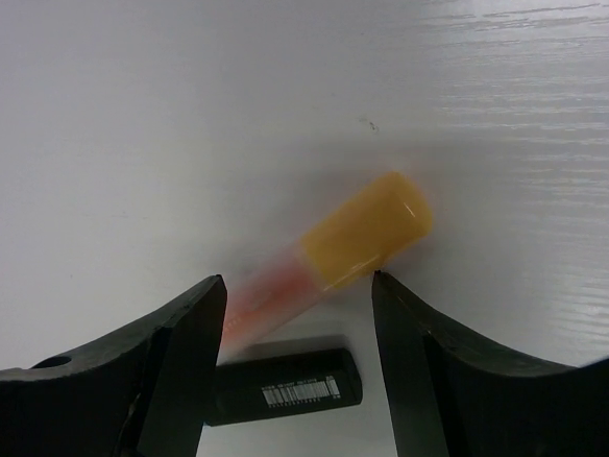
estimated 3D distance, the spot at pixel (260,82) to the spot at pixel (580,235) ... 115 millimeters
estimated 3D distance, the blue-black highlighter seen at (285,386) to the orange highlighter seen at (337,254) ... 61 millimeters
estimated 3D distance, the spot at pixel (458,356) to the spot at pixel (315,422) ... 125 millimeters
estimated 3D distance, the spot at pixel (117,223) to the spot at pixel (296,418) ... 119 millimeters
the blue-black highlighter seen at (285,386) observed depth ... 163 millimeters
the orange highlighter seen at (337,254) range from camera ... 142 millimeters
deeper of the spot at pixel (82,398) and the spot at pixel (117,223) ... the spot at pixel (117,223)
